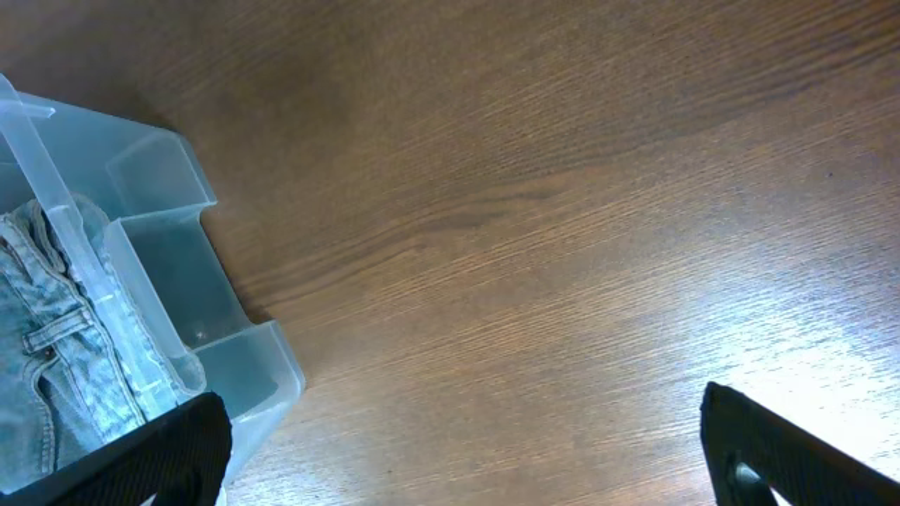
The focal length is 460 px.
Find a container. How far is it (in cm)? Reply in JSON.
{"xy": [82, 152], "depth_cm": 31.0}
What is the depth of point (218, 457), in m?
0.09
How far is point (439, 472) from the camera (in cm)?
36.2
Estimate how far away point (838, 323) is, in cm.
28.8
